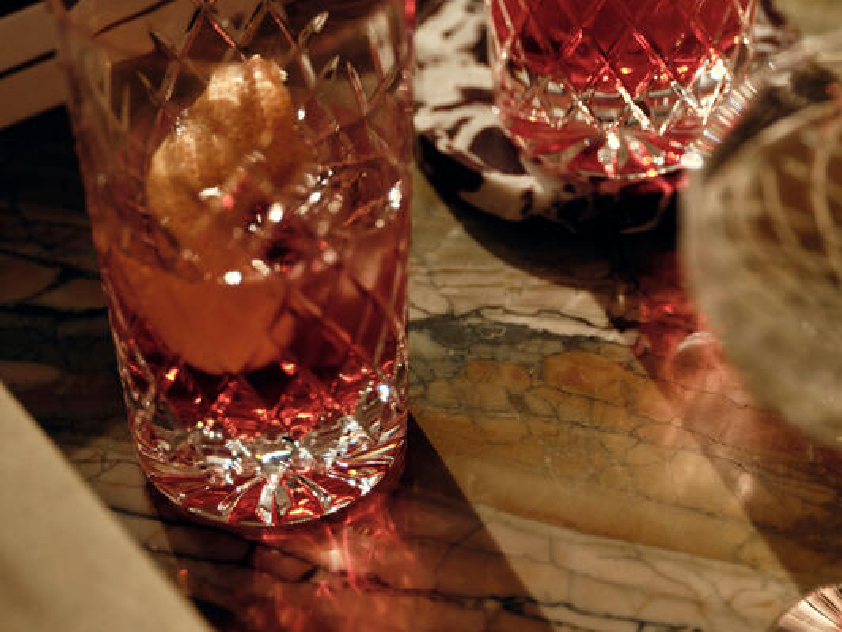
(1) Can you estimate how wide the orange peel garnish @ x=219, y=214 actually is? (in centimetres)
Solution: 3.0 cm
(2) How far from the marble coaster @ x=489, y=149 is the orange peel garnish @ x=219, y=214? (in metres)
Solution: 0.114 m
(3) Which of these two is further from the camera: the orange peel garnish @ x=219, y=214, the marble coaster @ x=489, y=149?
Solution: the marble coaster
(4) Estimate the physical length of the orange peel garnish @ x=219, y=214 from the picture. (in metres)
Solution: 0.066 m
